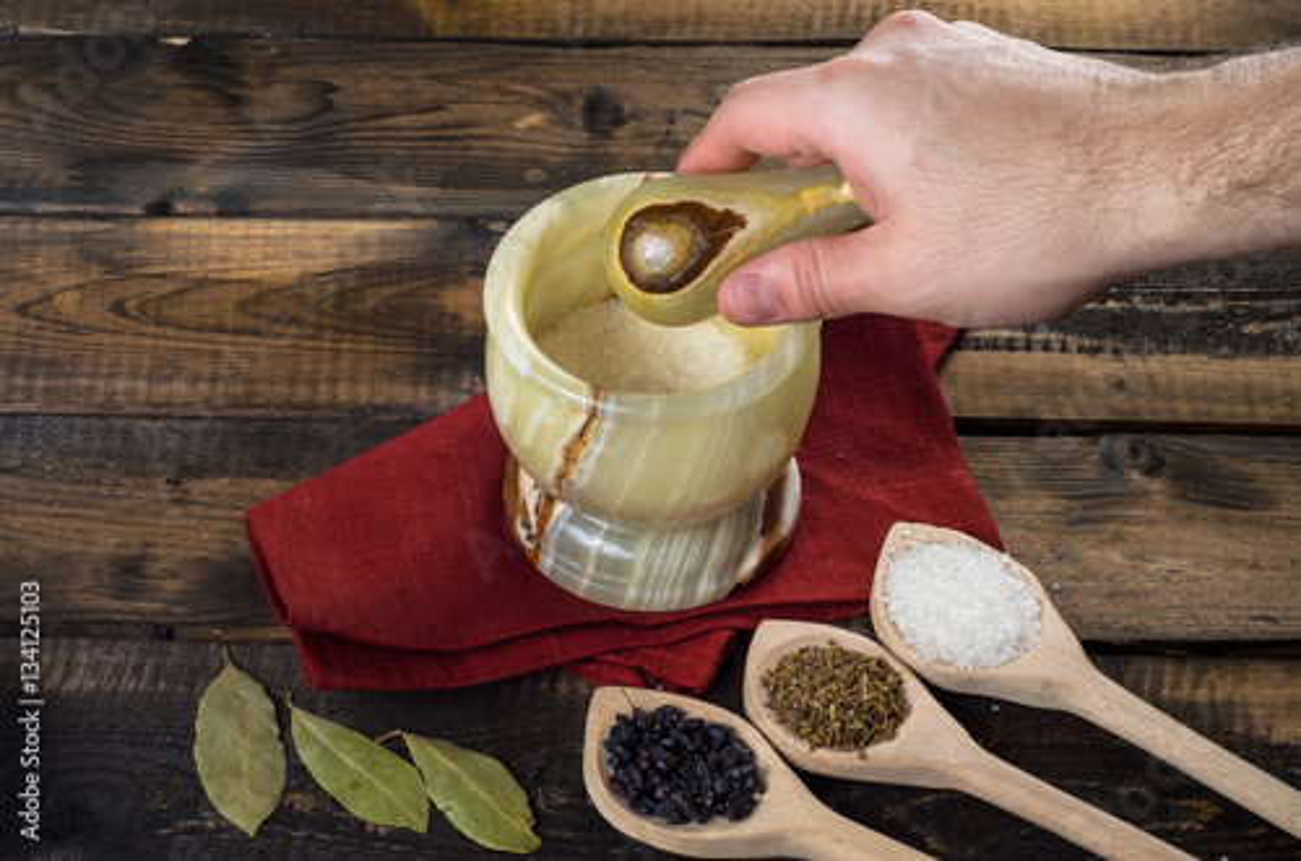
Tell me the actual length of the bay leaf at pixel column 240, row 747. (Unit: metres)
Roughly 0.081 metres
Please work out how wide the bay leaf at pixel column 240, row 747 is. (Unit: metres)
Roughly 0.039 metres
I'm curious how long the red cloth napkin at pixel column 495, row 617 is. (Unit: metres)
Roughly 0.335 metres
Find the depth of the red cloth napkin at pixel column 495, row 617. (Unit: metres)
Roughly 0.881 metres
